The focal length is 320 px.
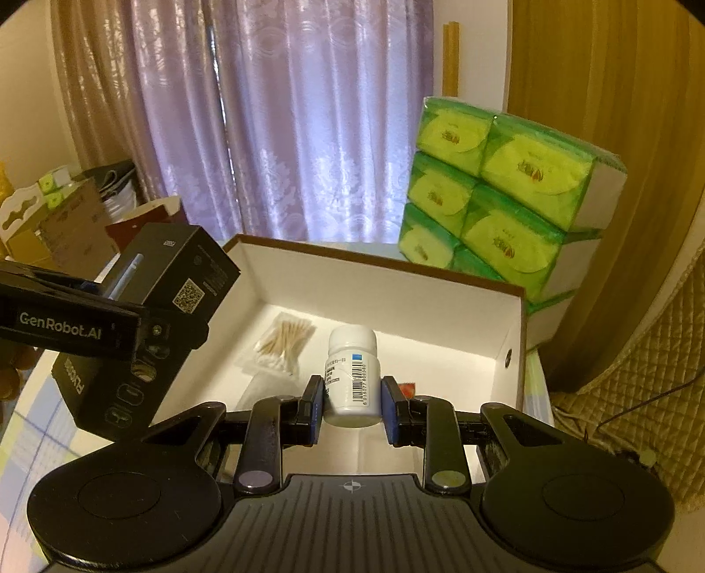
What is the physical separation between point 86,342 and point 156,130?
1.569 m

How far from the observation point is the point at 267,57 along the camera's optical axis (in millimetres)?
978

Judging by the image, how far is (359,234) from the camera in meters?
1.511

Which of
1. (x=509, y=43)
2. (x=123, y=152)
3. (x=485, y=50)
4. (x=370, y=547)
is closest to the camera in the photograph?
(x=370, y=547)

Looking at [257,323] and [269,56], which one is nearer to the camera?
[257,323]

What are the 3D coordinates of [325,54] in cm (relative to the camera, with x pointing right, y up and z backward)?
(-9.9, 92.7, -96.2)

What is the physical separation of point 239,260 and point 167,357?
27.0 centimetres

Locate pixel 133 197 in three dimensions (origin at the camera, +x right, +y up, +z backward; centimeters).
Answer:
(-103.5, 50.9, -124.7)

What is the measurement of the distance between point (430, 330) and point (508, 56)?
39.4 centimetres

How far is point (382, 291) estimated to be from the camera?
0.364 m

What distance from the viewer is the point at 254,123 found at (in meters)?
1.169

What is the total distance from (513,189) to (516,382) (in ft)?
0.641

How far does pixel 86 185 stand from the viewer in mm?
935

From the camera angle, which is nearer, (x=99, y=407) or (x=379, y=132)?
(x=99, y=407)

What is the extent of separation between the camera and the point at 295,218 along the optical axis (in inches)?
59.03

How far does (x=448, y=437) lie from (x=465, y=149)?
366mm

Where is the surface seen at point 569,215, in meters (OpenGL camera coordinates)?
(0.196, 0.081, -0.243)

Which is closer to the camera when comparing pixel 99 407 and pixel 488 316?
pixel 99 407

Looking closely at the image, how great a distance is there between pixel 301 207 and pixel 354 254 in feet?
4.002

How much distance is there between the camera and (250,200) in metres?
1.384

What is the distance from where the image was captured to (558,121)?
35.8 centimetres

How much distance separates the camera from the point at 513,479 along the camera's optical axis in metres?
0.053

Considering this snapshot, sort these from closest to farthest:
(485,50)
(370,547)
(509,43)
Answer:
(370,547) → (509,43) → (485,50)
